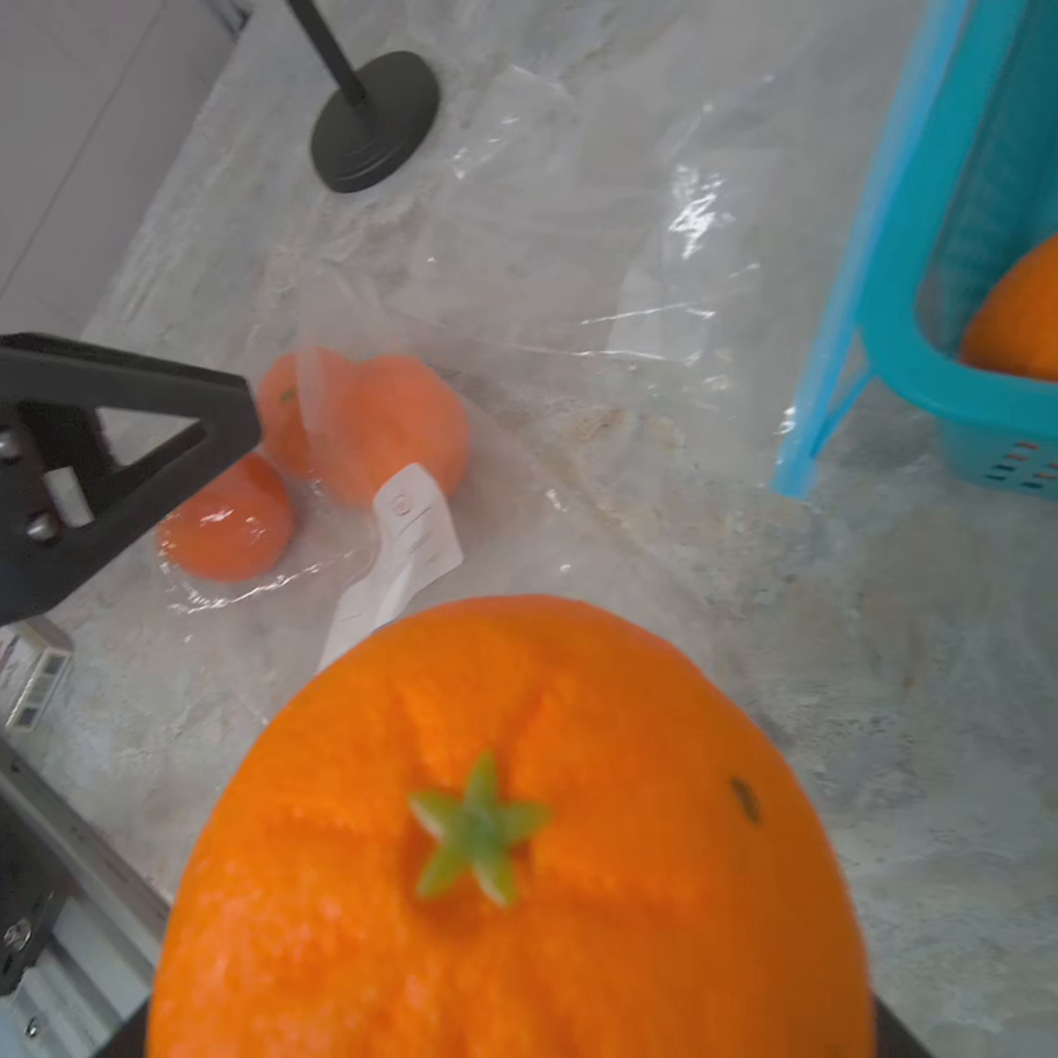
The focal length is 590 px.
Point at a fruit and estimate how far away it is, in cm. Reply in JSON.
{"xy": [675, 938], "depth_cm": 5.6}
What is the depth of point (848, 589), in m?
0.247
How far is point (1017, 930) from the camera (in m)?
0.196
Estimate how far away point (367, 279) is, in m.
0.440
